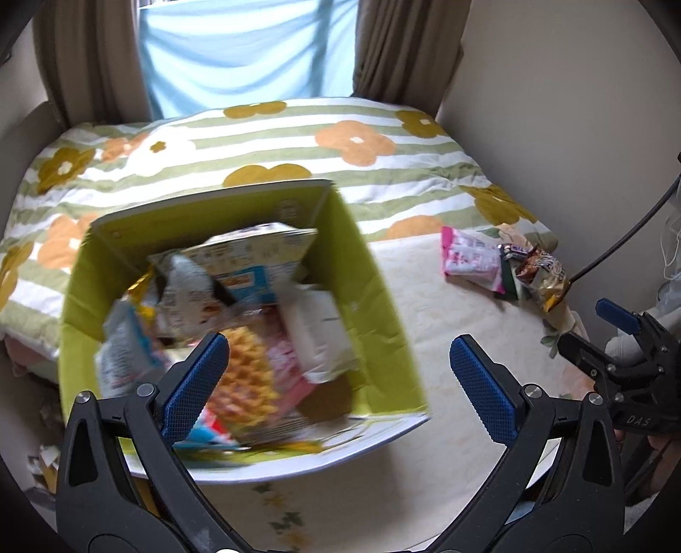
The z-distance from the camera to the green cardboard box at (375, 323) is 24 cm.
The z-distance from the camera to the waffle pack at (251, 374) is 19 cm.
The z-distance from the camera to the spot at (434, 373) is 29 cm.
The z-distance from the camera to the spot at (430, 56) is 102 cm.
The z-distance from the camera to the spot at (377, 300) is 23 cm.
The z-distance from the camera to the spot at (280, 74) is 102 cm.
